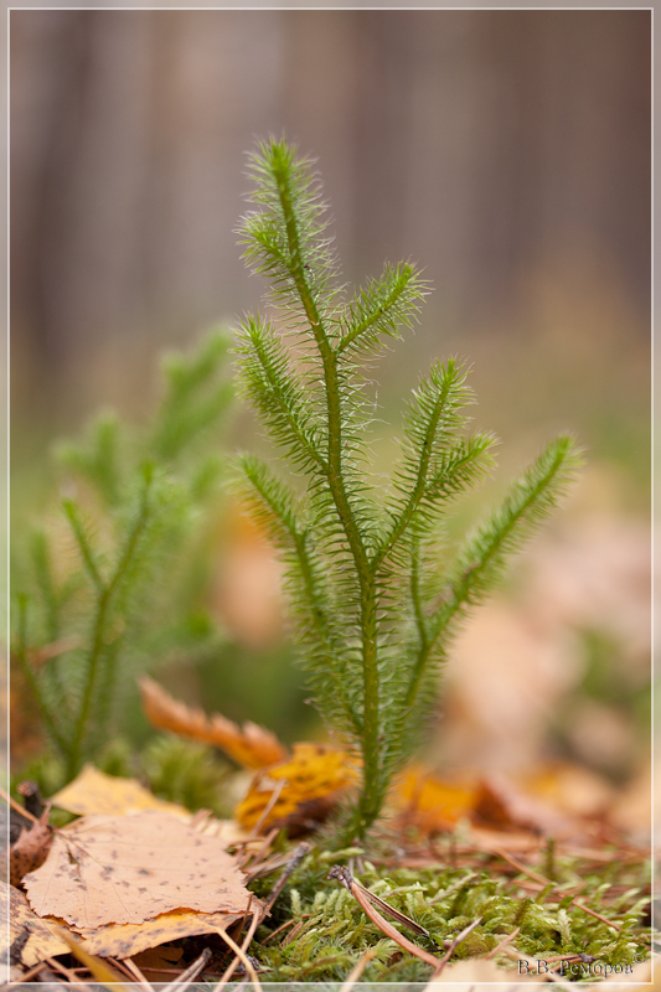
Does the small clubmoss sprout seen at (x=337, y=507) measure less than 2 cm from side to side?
No
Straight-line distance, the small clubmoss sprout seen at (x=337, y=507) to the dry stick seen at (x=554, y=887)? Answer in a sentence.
distance from the small clubmoss sprout seen at (x=337, y=507) to the dry stick seen at (x=554, y=887) is roughly 8.2 cm
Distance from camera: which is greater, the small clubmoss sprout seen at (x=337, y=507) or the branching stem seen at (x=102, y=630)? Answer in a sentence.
Of the small clubmoss sprout seen at (x=337, y=507) and the branching stem seen at (x=102, y=630), the more remote from the camera is the branching stem.
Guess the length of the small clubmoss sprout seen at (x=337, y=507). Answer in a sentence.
In the real world, the longest dimension of the small clubmoss sprout seen at (x=337, y=507) is about 10.6 cm.
